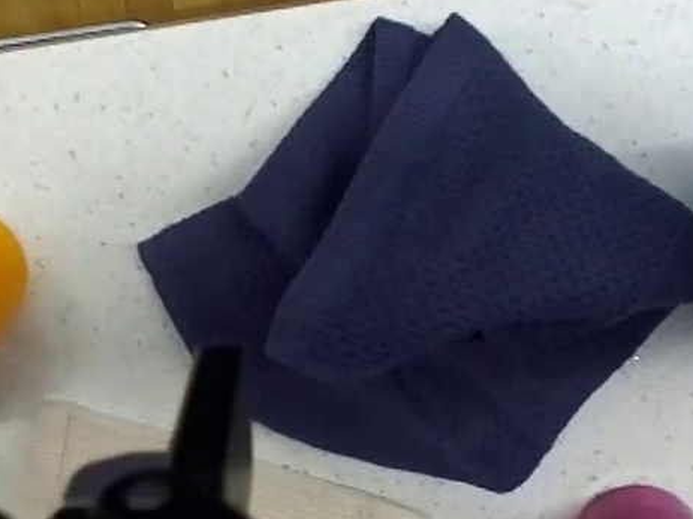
The navy cloth @ (466, 258) appears at a camera distance of 16 inches.
Looking through the camera, pixel (401, 394) is about 18 inches away.
From the viewpoint of this photo, pixel (574, 513) is 20 inches away.
The camera sees pixel (385, 226) at a depth of 16 inches.
Pixel (154, 238) lies at roughly 19 inches from the camera.
Pixel (352, 192) has a depth from the camera of 17 inches.
